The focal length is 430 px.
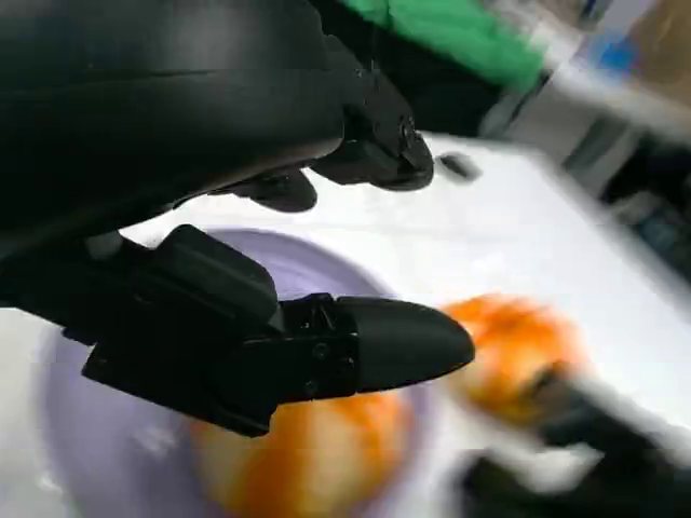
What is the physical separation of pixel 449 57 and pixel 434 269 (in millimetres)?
501

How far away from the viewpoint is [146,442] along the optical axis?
0.662 feet

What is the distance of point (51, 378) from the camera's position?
20.0 centimetres

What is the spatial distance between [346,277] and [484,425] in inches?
5.46

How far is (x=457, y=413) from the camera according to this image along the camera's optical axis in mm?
285

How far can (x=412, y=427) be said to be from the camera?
24.2cm

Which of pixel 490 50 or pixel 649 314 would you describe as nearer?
pixel 649 314

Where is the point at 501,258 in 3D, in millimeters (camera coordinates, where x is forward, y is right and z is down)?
(449, 158, -2)

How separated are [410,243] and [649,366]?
0.257 meters

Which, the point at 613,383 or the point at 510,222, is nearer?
the point at 613,383

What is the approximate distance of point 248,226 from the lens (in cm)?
34.9

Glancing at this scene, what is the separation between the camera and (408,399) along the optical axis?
0.841 ft

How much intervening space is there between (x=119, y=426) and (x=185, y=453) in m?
0.034

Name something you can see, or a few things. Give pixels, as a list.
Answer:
- blurred roll [303,454]

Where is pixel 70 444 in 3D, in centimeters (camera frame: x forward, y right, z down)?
(18.7, -12.5, 8.2)

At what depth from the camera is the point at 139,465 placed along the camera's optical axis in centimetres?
19.3

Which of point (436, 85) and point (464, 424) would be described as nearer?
point (464, 424)

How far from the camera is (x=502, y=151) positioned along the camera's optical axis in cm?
69.5
